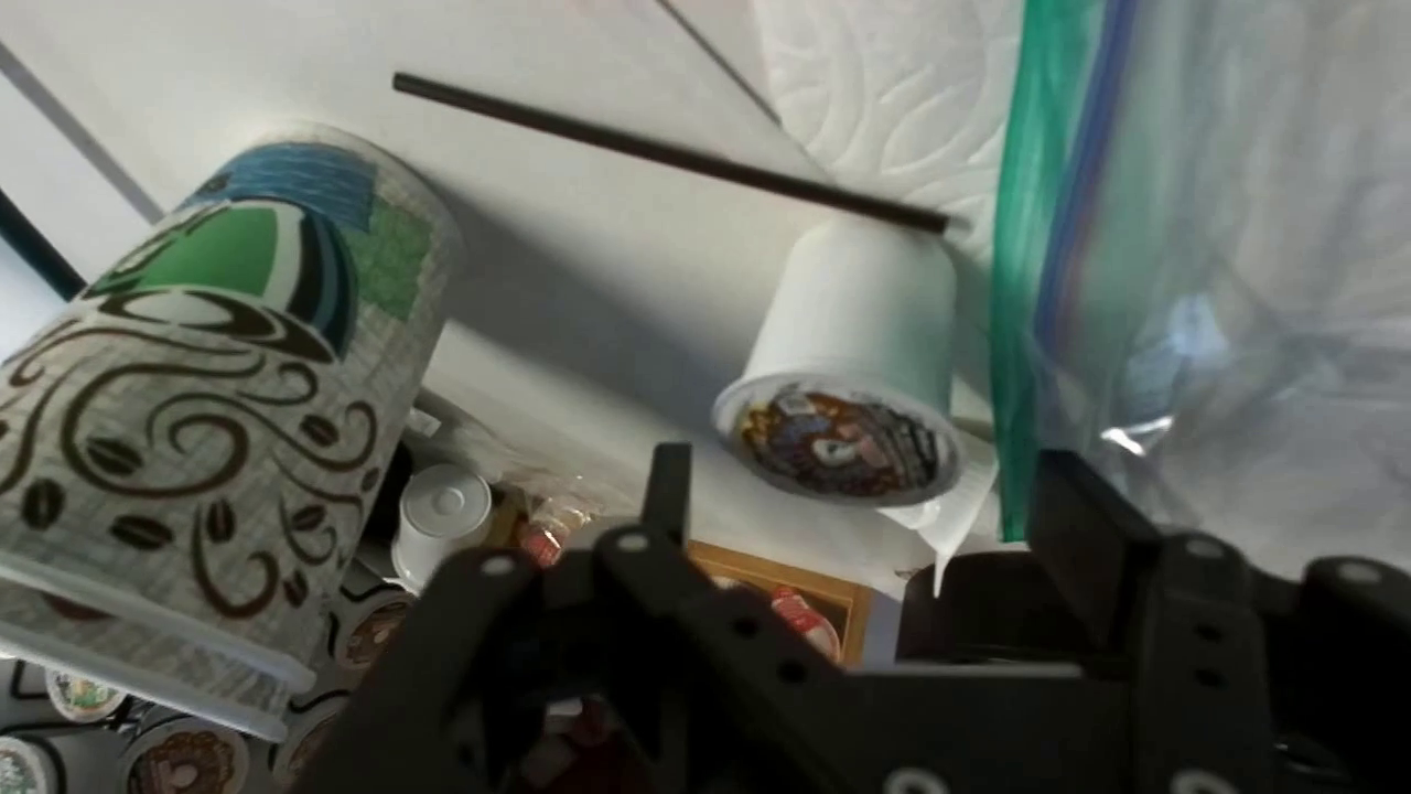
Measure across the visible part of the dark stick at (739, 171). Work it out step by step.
Physical span ≈ 12.1 cm
Edges: (392, 82), (948, 226)
Span in pixels = √((948 − 392)² + (226 − 82)²) = 574 px
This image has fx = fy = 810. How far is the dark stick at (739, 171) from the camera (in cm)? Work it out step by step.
Depth = focal length × physical span ÷ span in pixels = 810 × 12.1 ÷ 574 = 17.1 cm
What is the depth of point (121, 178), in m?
0.237
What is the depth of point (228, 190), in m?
0.178
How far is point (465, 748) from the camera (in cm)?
8.5
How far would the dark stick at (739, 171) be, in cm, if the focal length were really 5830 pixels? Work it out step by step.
Depth = focal length × physical span ÷ span in pixels = 5830 × 12.1 ÷ 574 = 122.9 cm
